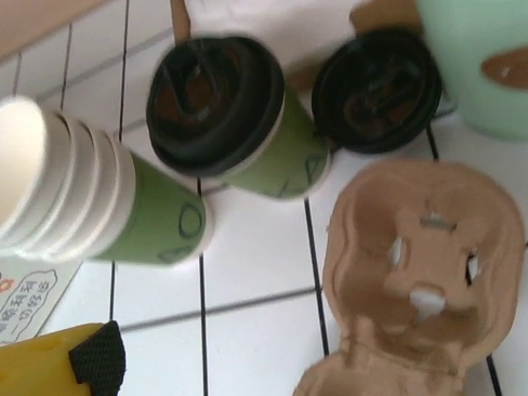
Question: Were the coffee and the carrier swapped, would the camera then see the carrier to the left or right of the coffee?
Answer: left

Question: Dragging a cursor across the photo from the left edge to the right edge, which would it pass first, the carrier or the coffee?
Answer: the coffee

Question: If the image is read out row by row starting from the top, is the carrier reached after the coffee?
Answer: yes

